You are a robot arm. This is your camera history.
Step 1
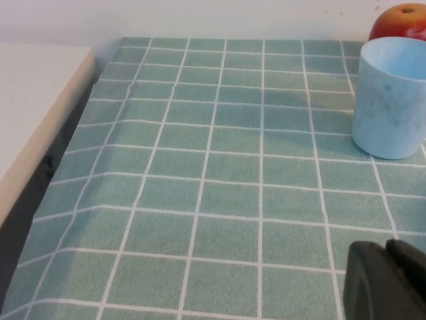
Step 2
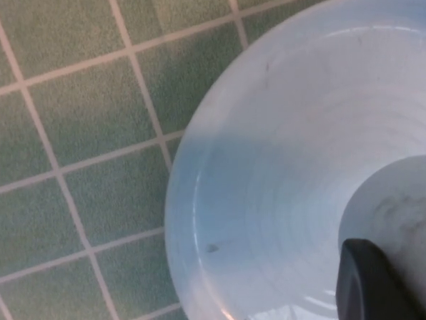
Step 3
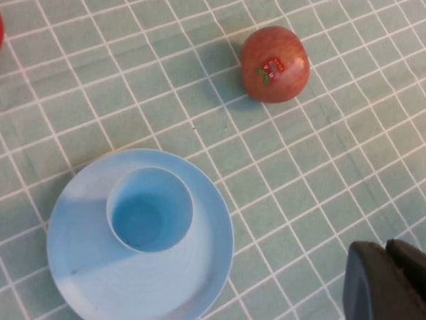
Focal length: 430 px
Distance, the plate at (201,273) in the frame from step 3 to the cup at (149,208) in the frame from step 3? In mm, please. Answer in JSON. {"answer_mm": 84}
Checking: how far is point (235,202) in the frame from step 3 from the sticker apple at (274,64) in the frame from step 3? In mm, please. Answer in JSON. {"answer_mm": 155}
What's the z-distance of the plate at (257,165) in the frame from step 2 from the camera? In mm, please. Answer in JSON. {"answer_mm": 191}
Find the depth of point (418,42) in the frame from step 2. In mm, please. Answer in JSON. {"answer_mm": 184}
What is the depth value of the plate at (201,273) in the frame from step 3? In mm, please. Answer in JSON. {"answer_mm": 440}
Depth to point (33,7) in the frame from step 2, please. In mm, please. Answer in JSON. {"answer_mm": 174}
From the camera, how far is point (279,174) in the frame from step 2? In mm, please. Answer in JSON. {"answer_mm": 192}
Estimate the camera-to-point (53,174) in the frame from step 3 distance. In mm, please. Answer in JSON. {"answer_mm": 434}
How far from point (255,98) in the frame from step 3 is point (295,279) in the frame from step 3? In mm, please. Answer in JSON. {"answer_mm": 207}
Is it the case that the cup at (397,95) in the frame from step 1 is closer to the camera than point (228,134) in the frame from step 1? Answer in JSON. {"answer": true}
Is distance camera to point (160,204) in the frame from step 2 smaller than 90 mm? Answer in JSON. {"answer": false}
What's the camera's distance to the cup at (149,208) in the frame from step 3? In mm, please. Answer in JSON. {"answer_mm": 437}
